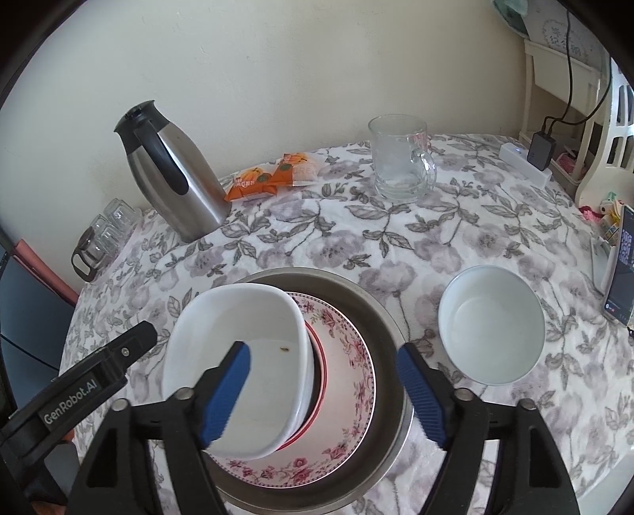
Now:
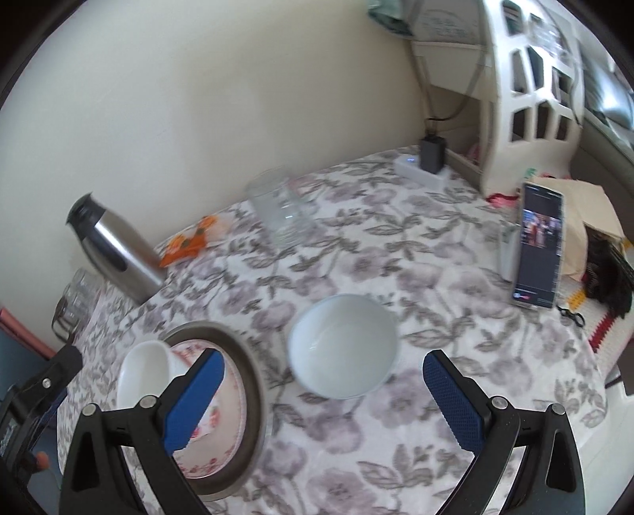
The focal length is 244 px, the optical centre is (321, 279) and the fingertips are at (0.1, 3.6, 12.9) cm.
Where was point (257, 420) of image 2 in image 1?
[384, 407]
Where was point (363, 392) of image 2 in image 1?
[513, 378]
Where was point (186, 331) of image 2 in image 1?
[276, 279]
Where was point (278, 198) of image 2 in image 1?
[409, 145]
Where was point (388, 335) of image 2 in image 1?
[533, 321]
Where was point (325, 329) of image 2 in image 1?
[467, 302]
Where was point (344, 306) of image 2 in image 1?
[491, 280]
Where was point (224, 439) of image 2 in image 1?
[326, 433]
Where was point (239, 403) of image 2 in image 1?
[359, 385]
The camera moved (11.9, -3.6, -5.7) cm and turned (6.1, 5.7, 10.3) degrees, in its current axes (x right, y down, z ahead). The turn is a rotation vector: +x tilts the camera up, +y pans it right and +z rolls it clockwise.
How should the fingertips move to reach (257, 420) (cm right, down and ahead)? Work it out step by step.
Match in image 1: (384, 407)
Lens distortion: too large to triangulate
Estimated depth ≈ 20.9 cm
Right of the camera ≈ -6.4 cm
Down from the camera ≈ 14.1 cm
From the fingertips = (right, down, depth) - fingertips = (-6.4, 14.1, 20.9) - (0.1, 3.6, 12.9) = (-6.5, 10.5, 8.0) cm
Between the fingers? no
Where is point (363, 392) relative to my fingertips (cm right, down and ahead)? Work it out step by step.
Match in image 1: (513, 378)
Lens distortion: too large to triangulate
Estimated depth ≈ 21.1 cm
Right of the camera ≈ 4.0 cm
Down from the camera ≈ 10.7 cm
From the fingertips = (right, down, depth) - fingertips = (4.0, 10.7, 21.1) - (0.1, 3.6, 12.9) = (3.9, 7.1, 8.2) cm
Between the fingers? no
